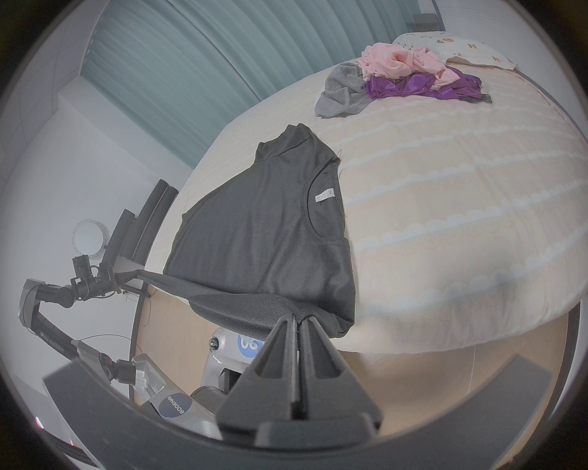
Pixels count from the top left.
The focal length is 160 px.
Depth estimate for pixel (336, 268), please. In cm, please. about 18.3cm
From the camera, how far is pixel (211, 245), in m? about 0.357m
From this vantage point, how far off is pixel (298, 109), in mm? about 508mm
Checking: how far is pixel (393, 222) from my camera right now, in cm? about 17.9cm
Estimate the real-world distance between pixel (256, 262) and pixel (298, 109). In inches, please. about 23.1in
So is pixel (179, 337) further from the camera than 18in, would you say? yes
